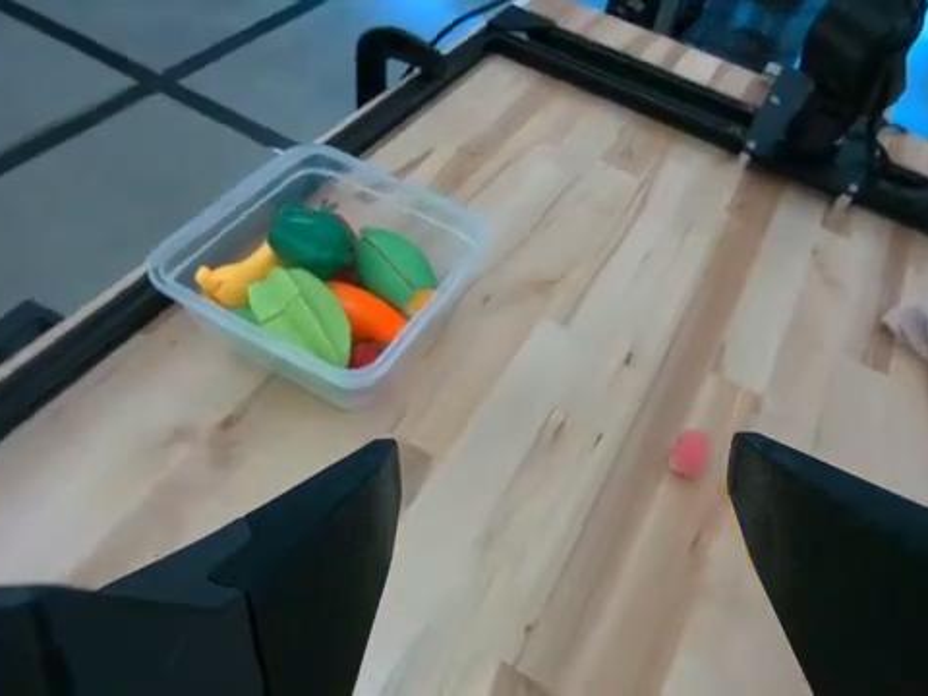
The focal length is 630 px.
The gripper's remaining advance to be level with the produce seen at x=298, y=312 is 27 cm.
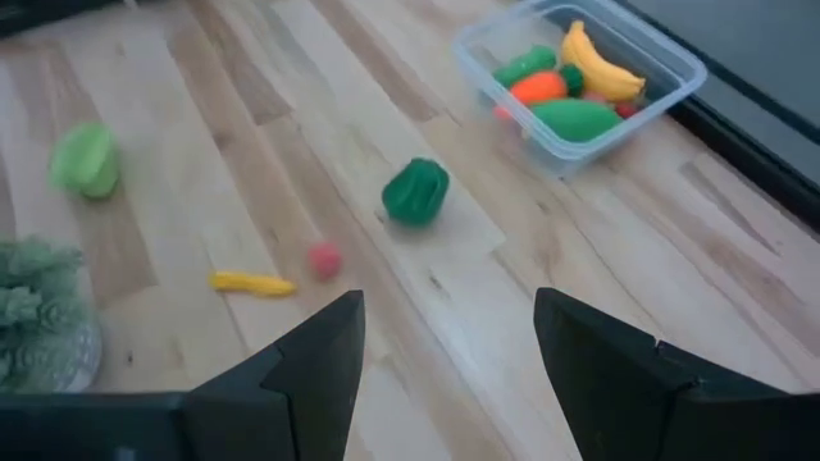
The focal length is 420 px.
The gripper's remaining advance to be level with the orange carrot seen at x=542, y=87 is 31 cm.
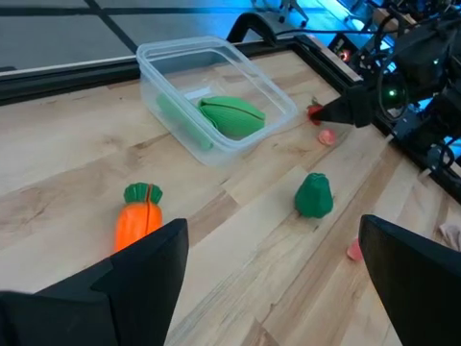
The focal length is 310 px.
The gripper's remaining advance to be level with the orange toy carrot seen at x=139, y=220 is 14 cm.
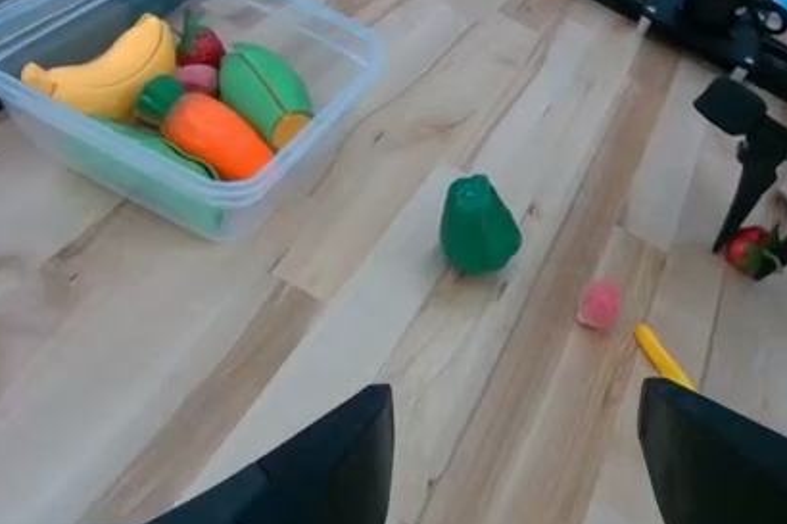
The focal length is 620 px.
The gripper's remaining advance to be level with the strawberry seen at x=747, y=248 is 34 cm.
